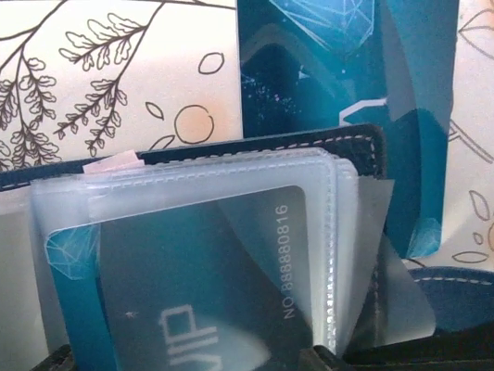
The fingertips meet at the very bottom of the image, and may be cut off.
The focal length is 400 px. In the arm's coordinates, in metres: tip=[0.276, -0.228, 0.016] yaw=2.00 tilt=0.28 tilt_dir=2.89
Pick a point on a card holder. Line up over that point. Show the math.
Card holder: at (257, 148)
Going straight down, the gripper lands at: (195, 366)
Gap right in the picture ≈ 0.017 m
Gap up in the picture ≈ 0.051 m
Picture right, in the arm's axes = (cos(yaw), sin(yaw)) = (cos(2.00), sin(2.00)) = (-0.416, 0.909)
Picture up, in the arm's axes = (-sin(yaw), cos(yaw)) = (-0.909, -0.416)
Move = gap right · picture right + gap up · picture up = 0.017 · (-0.416, 0.909) + 0.051 · (-0.909, -0.416) = (-0.053, -0.006) m
New position = tip + move = (0.276, -0.228) + (-0.053, -0.006) = (0.223, -0.234) m
Length of the move = √((-0.053)² + (-0.006)²) = 0.053 m
Lined up already (within 0.02 m)? 0.053 ≥ 0.02, so no
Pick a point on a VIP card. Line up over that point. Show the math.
VIP card: at (192, 306)
Going straight down, the gripper lands at: (195, 366)
Gap right in the picture ≈ -0.001 m
Gap up in the picture ≈ 0.016 m
Picture right, in the arm's axes = (cos(yaw), sin(yaw)) = (cos(2.00), sin(2.00)) = (-0.416, 0.909)
Picture up, in the arm's axes = (-sin(yaw), cos(yaw)) = (-0.909, -0.416)
Move = gap right · picture right + gap up · picture up = -0.001 · (-0.416, 0.909) + 0.016 · (-0.909, -0.416) = (-0.014, -0.008) m
New position = tip + move = (0.276, -0.228) + (-0.014, -0.008) = (0.262, -0.236) m
Length of the move = √((-0.014)² + (-0.008)²) = 0.016 m
Lined up already (within 0.02 m)? 0.016 < 0.02, so yes
